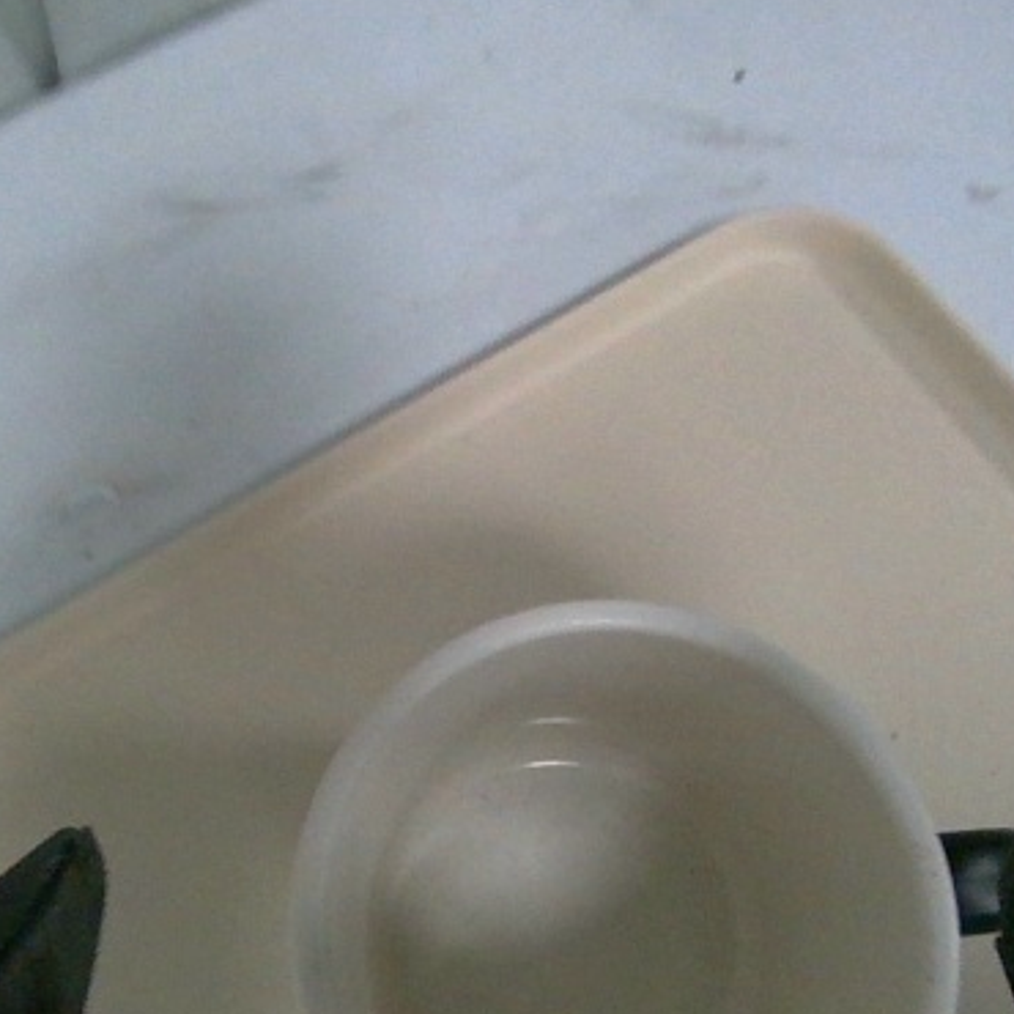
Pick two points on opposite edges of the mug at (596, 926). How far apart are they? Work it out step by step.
True span ≈ 9.6 cm
Edge pixels: (294, 926), (955, 926)
Apparent span = 955 − 294 = 661 px
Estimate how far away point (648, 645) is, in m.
0.182
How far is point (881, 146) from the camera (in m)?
0.312
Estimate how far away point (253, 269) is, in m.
0.299
